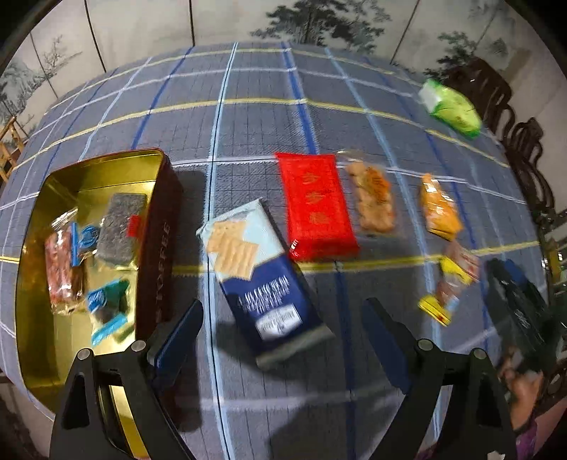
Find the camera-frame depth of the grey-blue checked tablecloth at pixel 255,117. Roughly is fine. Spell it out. Twenty-three centimetres
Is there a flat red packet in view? Yep
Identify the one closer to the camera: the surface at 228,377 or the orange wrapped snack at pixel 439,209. The surface at 228,377
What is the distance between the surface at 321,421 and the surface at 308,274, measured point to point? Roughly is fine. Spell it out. Thirteen centimetres
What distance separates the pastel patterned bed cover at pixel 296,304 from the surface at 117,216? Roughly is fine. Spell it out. Not visible
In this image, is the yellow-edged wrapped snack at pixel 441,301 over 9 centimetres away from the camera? Yep
